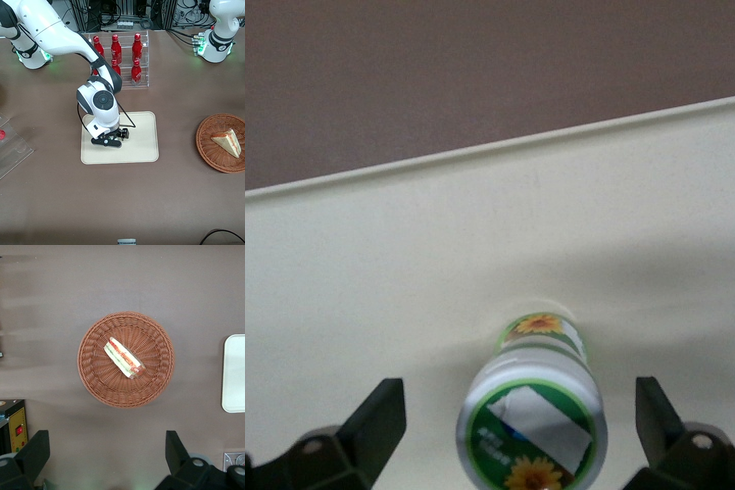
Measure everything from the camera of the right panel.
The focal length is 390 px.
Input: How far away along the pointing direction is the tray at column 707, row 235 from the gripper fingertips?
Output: ~3 inches.
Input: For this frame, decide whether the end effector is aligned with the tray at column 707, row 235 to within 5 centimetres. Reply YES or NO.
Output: NO.
